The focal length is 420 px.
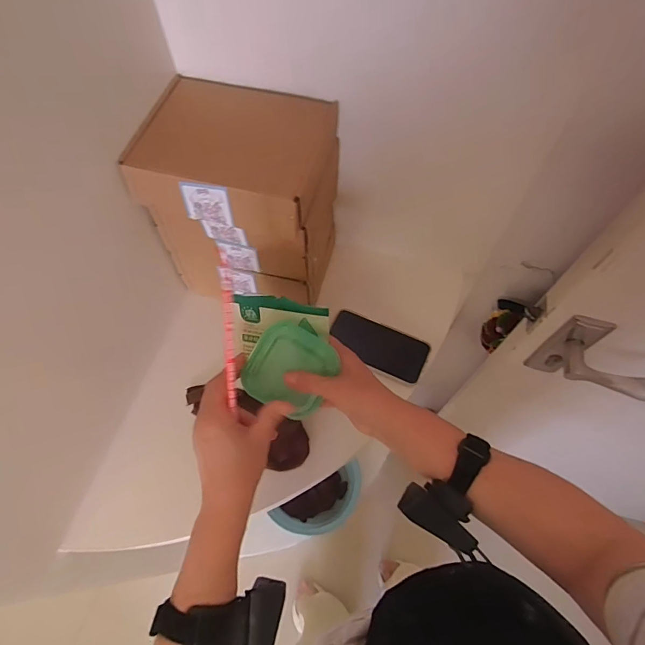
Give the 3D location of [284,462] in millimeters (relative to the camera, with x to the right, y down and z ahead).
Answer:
(-49, 180, 540)

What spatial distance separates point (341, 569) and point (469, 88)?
4.357 ft

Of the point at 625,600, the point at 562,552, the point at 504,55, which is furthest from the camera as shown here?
the point at 504,55

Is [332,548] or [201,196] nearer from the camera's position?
[201,196]

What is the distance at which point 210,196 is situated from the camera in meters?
0.44

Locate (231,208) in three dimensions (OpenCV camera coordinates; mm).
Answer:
(-96, -121, 445)

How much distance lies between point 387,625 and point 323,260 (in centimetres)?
58.2

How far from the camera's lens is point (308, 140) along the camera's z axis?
0.45 m

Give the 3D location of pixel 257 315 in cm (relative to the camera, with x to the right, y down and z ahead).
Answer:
(-7.3, -0.8, 47.2)

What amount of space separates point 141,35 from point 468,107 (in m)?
0.41

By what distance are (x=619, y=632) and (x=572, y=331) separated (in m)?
0.34

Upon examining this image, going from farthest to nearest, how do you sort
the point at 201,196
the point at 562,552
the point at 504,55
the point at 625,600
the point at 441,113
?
the point at 441,113
the point at 504,55
the point at 201,196
the point at 562,552
the point at 625,600

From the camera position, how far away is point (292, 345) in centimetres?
44.3

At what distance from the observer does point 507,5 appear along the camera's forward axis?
0.48 m

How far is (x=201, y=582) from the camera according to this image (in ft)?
1.14

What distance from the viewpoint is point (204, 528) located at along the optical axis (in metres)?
0.37

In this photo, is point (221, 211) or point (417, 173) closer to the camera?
point (221, 211)

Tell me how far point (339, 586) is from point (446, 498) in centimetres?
113.6

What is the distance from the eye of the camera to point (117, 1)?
43.9 cm

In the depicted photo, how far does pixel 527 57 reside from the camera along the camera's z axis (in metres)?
0.48

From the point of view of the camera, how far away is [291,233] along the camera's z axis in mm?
452

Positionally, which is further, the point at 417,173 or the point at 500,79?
the point at 417,173

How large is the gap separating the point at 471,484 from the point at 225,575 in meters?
0.23
